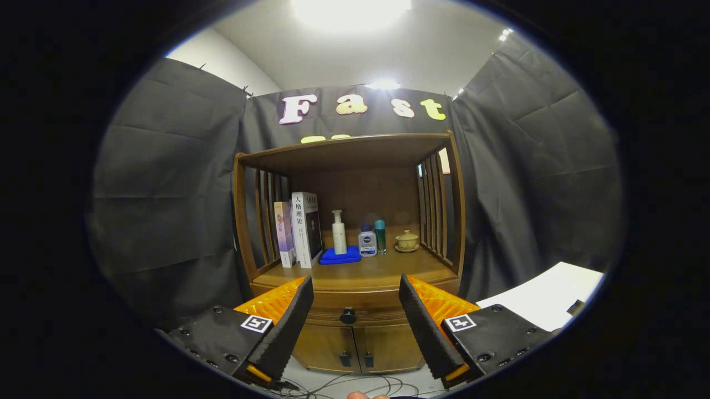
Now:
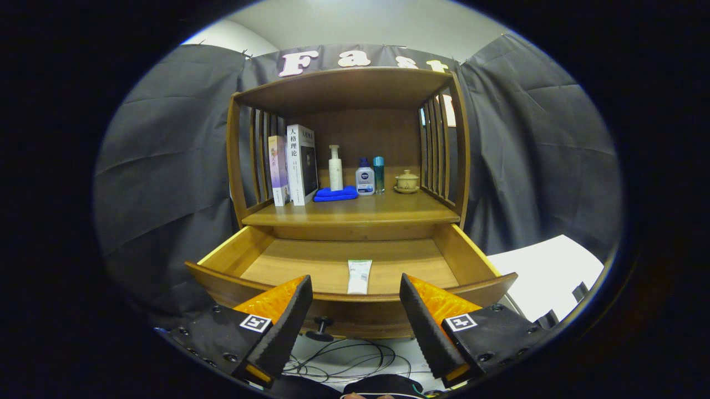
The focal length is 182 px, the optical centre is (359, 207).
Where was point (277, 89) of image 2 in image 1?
[280, 155]
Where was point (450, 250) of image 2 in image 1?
hidden
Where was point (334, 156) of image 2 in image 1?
[337, 221]
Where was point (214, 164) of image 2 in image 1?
[218, 213]
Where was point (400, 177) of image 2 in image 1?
[401, 238]
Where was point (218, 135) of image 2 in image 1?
[222, 185]
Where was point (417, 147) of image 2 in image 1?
[416, 204]
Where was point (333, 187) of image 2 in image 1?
[337, 250]
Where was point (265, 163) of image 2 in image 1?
[271, 224]
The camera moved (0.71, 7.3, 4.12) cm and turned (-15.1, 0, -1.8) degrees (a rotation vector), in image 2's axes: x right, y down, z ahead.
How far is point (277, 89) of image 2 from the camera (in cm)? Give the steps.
In image 1: (280, 155)
Lens distortion: too large to triangulate
Depth ≈ 32.6 cm
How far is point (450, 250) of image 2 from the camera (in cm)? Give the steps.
In image 1: hidden, so can't triangulate
Depth ≈ 35.3 cm
